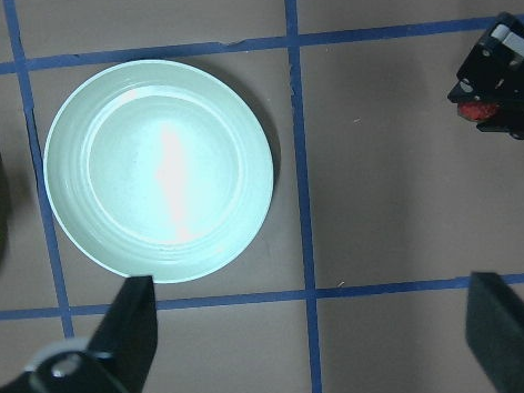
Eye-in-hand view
In the approach direction, what's the distance between the fingertips and the held strawberry at pixel (480, 110)? 0.216 metres.
In the approach direction, what's the distance between the fingertips and the plate at pixel (160, 262)? 0.296 metres.
How much lateral travel brings the tool tip in line with the plate at pixel (160, 262)? Left: 0.122 metres.
I want to point straight at the held strawberry at pixel (480, 110). In my camera view, up or down? Up.
